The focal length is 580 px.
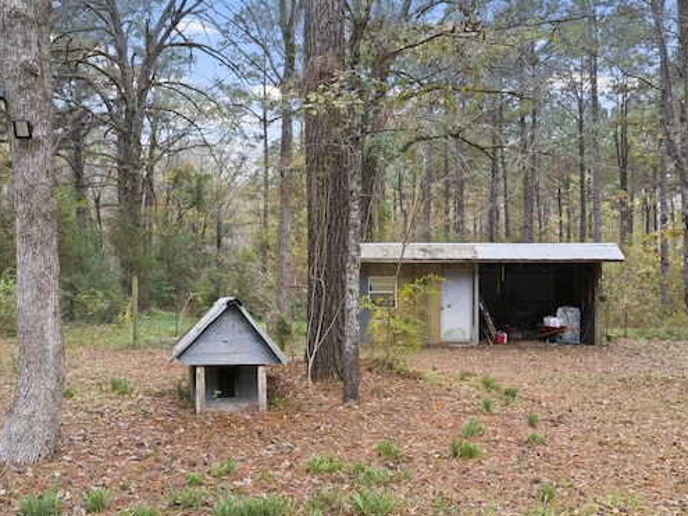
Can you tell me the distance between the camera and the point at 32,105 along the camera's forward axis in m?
4.27

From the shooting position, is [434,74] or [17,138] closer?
[17,138]

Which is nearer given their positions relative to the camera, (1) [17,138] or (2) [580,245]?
(1) [17,138]

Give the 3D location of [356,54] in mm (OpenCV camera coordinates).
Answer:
(140, -2213, 6402)

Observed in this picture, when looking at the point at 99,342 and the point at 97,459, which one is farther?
the point at 99,342

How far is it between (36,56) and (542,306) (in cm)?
1406

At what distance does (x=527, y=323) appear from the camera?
613 inches

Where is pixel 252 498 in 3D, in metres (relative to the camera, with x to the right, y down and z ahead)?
(-0.58, 1.52, 3.62)

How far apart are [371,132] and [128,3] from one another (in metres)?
12.7

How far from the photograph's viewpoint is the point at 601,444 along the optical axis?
16.1ft

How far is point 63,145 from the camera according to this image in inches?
669

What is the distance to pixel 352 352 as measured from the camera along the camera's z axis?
5.82 metres

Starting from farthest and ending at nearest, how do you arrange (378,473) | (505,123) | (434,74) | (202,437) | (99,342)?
1. (505,123)
2. (99,342)
3. (434,74)
4. (202,437)
5. (378,473)

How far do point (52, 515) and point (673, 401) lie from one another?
6.23 m

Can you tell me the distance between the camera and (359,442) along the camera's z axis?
486cm

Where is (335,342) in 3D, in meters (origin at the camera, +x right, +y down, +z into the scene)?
(-0.09, 0.99, 6.68)

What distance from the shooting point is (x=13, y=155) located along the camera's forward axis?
4246mm

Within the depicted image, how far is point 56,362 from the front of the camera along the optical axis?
14.0 feet

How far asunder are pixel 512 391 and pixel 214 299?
1121 cm

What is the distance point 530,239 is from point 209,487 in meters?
17.9

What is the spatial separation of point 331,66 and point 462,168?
6.70ft

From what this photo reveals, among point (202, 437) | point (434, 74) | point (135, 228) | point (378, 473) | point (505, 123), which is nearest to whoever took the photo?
point (378, 473)

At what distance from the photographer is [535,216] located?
30889mm
